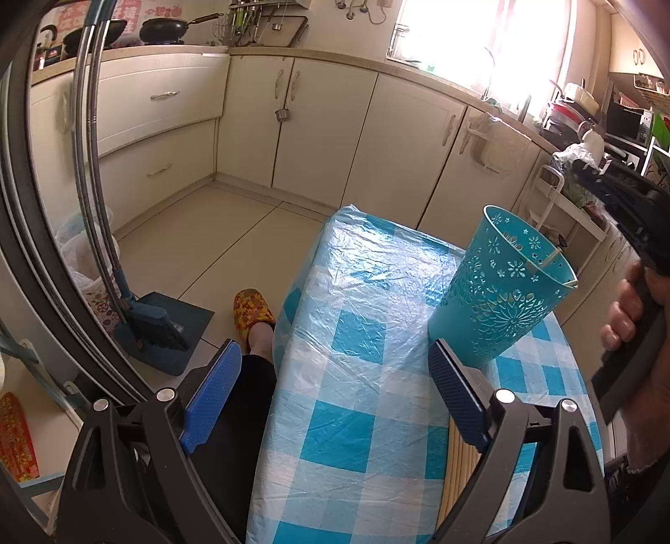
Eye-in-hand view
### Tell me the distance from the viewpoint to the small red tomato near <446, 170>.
I can't find the small red tomato in this picture.

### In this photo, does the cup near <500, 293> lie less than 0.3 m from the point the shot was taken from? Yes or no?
yes

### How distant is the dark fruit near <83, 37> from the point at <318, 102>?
This photo doesn't show any dark fruit.

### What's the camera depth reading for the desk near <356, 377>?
~0.229 m

